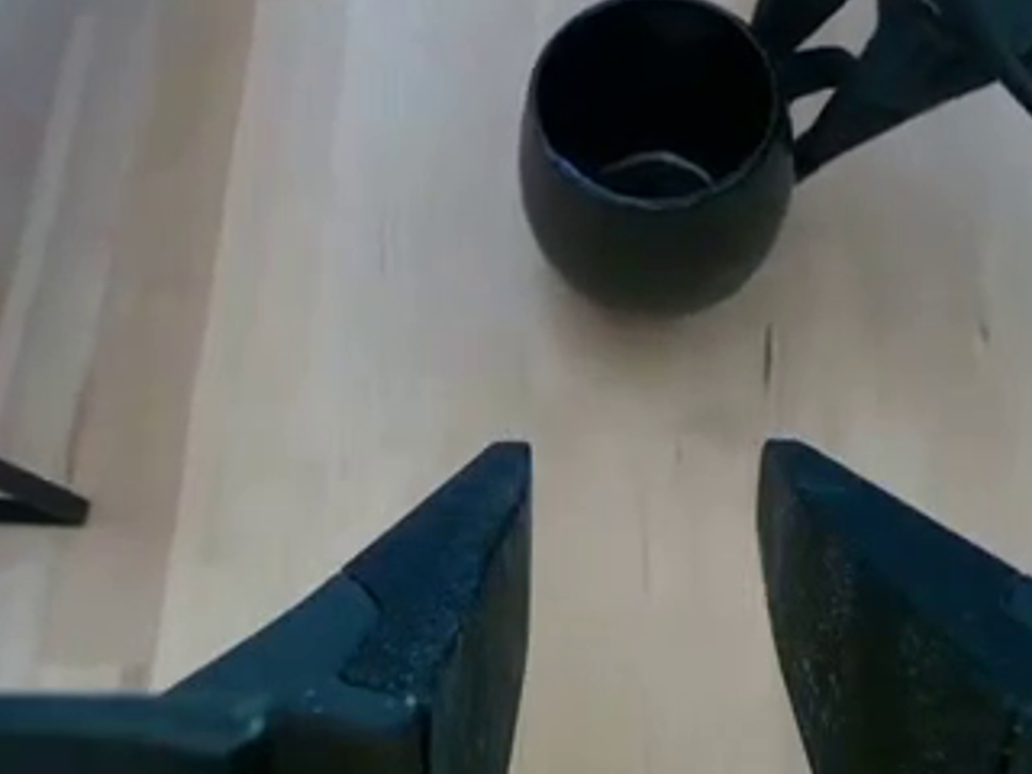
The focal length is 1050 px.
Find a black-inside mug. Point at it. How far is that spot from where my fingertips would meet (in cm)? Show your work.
Where the fingertips would meet: pixel (641, 481), depth ~ 11.0 cm
Black-inside mug: pixel (646, 120), depth ~ 41.8 cm
Ahead = object depth - fingertip depth = 41.8 - 11.0 = 30.8 cm
Right of the fingertips ~ 3.1 cm
Down from the fingertips ~ -9.0 cm
Straight-line distance = sqrt(ahead**2 + right**2 + down**2) = sqrt(30.8**2 + 3.1**2 + (-9.0)**2) = 32.2 cm
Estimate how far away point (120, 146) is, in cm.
49.1
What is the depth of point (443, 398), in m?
0.430
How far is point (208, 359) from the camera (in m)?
0.444
